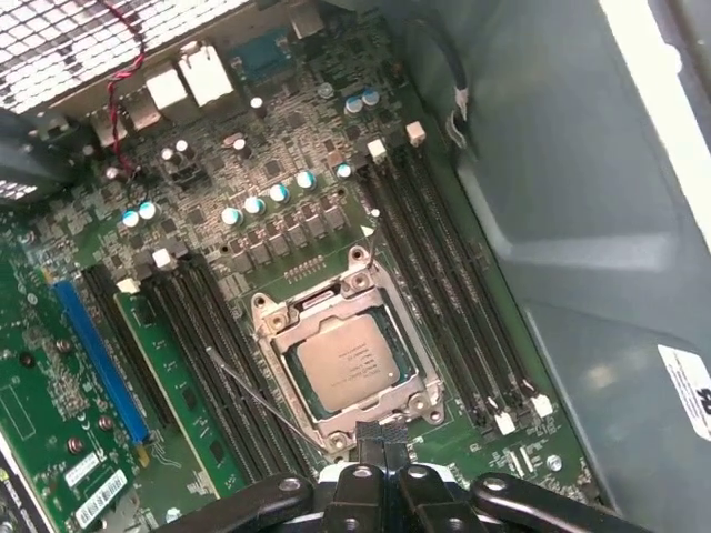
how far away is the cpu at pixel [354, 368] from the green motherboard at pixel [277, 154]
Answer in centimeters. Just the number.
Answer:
11.6
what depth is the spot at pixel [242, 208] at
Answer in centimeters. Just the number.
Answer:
22.6
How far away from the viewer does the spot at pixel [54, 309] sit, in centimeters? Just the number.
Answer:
21.0
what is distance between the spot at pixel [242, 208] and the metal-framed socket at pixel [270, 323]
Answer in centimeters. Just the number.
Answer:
6.1
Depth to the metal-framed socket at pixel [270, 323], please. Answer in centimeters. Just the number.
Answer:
22.4
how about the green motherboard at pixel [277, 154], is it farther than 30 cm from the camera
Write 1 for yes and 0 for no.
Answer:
0
